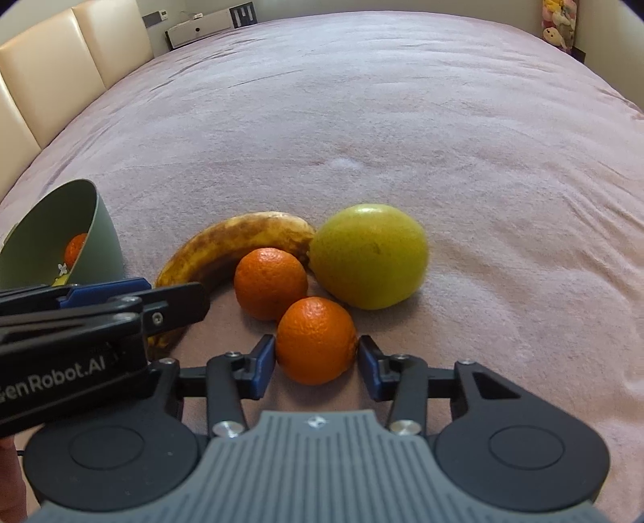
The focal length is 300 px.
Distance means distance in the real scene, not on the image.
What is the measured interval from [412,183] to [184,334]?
20.9 centimetres

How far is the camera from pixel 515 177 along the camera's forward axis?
0.721 ft

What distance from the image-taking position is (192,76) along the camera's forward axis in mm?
601

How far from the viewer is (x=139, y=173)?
339 millimetres

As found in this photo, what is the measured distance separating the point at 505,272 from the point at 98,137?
0.783 metres

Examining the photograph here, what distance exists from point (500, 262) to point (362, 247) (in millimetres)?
106

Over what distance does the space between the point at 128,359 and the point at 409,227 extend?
5.41 inches

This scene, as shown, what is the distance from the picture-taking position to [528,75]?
381 mm

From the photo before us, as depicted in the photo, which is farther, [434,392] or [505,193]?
[505,193]

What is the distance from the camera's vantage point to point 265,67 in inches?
20.04

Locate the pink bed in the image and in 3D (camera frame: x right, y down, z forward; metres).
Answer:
(362, 120), at (0.049, -0.168, 0.306)

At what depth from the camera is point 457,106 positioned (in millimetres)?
305

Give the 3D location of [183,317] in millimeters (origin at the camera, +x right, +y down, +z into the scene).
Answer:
(-54, 19, 113)

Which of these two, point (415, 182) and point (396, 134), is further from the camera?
point (396, 134)

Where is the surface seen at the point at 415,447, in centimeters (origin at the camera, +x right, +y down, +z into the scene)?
(1.9, 3.5, 5.0)

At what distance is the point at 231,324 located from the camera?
189mm

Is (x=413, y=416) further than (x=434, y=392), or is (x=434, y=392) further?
(x=434, y=392)

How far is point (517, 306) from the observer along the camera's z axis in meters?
0.159
